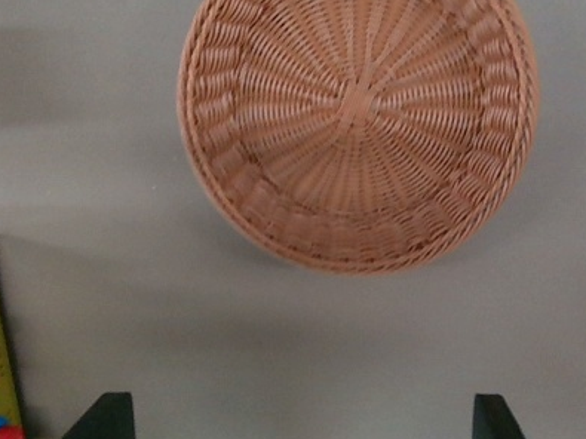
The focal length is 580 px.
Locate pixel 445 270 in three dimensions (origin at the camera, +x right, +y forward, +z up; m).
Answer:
(0.153, 0.561, -0.051)

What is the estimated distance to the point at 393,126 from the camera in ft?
1.66

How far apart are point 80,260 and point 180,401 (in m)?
0.19

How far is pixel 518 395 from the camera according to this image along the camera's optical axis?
59.8 centimetres

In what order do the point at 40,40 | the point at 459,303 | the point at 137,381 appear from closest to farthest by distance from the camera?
the point at 40,40 → the point at 459,303 → the point at 137,381

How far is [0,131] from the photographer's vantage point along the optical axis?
0.57 meters

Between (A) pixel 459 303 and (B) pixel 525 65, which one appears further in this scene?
(A) pixel 459 303

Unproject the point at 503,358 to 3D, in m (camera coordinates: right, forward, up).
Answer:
(0.222, 0.585, -0.146)

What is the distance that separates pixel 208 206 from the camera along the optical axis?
0.57 m

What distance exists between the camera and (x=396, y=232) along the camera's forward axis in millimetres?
524

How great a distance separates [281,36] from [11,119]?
0.878ft

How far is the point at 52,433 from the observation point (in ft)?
2.23

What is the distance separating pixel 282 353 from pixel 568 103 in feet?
1.23

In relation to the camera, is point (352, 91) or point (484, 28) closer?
point (484, 28)

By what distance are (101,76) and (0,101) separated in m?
0.10

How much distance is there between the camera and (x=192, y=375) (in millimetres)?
634

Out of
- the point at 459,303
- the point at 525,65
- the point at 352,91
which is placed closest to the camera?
the point at 525,65

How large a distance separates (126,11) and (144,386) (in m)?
0.39

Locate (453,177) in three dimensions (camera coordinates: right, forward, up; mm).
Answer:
(145, 509, 38)

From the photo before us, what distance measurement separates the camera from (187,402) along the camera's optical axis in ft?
2.12

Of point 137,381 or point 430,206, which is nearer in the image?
point 430,206

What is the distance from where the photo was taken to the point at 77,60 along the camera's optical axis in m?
0.54

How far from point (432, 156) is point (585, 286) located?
0.695 feet
